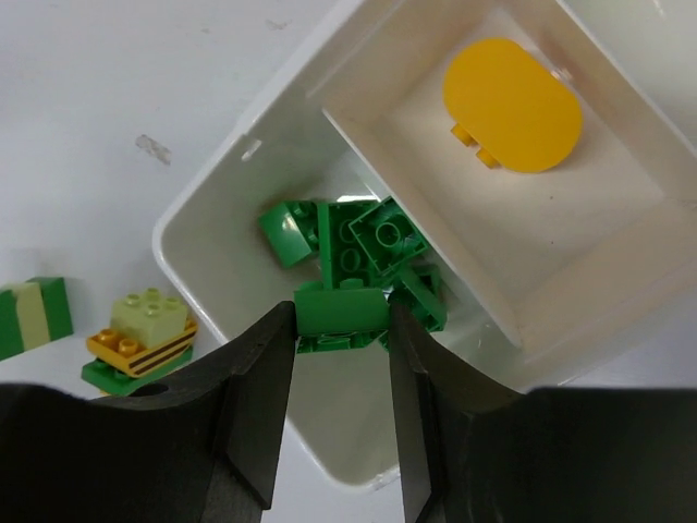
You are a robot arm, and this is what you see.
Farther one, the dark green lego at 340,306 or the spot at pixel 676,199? spot at pixel 676,199
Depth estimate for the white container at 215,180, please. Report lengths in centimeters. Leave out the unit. 17.5
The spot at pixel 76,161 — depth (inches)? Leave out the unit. 12.1
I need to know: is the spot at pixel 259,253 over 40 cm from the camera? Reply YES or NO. NO
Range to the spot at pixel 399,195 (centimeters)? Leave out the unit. 17.5
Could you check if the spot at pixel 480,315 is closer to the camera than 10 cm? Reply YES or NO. NO
